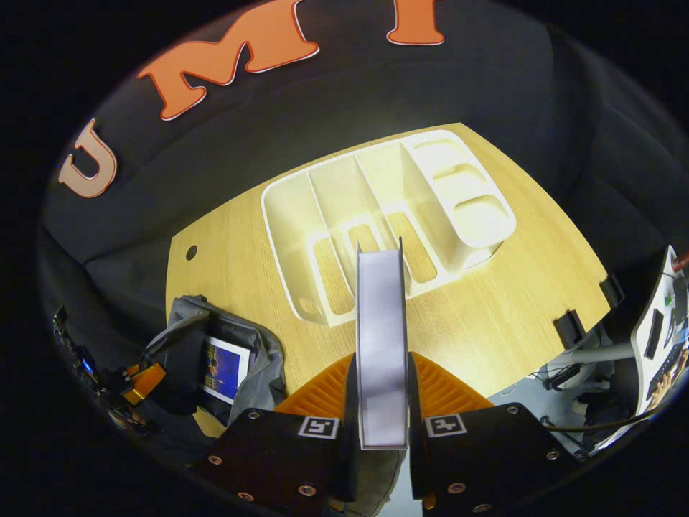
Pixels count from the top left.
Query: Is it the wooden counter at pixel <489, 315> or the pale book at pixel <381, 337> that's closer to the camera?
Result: The pale book is nearer.
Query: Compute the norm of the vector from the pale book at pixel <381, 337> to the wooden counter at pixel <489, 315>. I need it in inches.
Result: Somewhere around 12 in.
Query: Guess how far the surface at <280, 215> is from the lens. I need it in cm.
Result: Looks like 39 cm.
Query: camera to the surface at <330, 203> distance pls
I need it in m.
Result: Close to 0.42 m.
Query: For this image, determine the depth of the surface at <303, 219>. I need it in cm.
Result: Approximately 44 cm.
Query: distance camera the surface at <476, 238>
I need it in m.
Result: Looks like 0.27 m.
